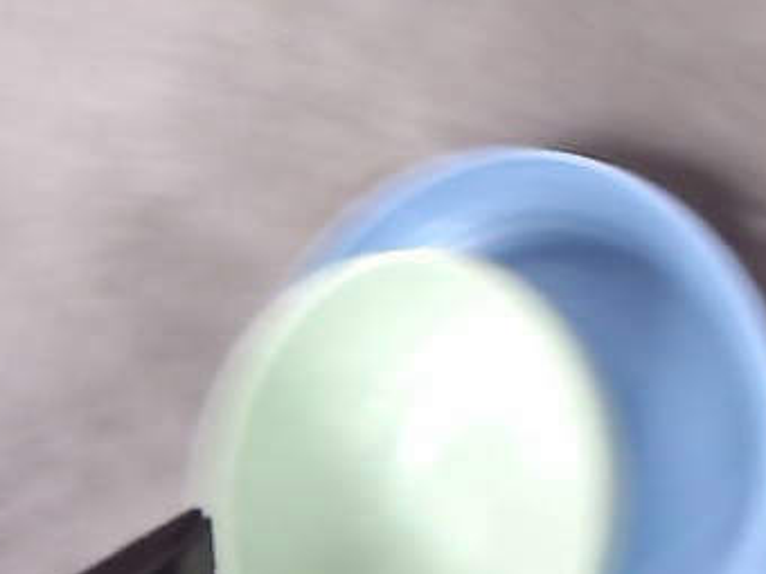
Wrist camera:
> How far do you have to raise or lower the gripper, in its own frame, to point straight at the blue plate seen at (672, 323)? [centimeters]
down 3.7
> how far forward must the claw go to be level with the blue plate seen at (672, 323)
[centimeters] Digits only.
15.7
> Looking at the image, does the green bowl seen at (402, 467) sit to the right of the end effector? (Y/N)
N
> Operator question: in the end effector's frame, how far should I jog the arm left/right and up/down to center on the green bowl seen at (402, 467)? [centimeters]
left 4.0 and down 9.8
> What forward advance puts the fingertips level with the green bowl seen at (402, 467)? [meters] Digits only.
0.181
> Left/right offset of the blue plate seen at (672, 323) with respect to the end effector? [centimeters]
right 4.1
